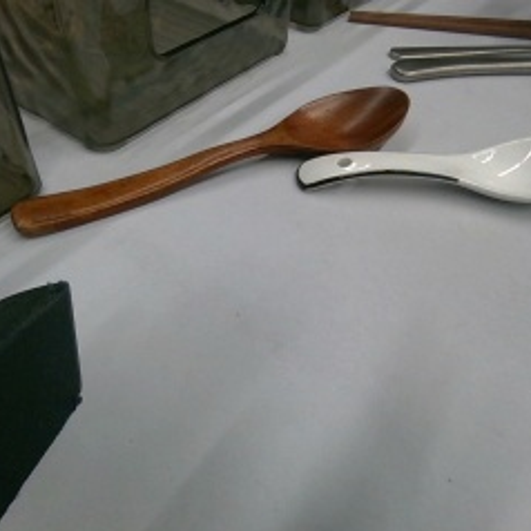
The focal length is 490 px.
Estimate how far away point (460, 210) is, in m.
0.212
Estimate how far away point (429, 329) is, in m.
0.169
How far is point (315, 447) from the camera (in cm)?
13.8
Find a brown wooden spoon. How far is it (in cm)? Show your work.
Location: (346, 121)
Endpoints: (12, 210), (407, 107)
Size in pixels = sqrt((407 - 12)**2 + (210 - 107)**2) = 408 px
Physical size ~ 17.7 cm
Depth = focal length * physical size / size in pixels = 490 * 17.7 / 408 = 21.3 cm
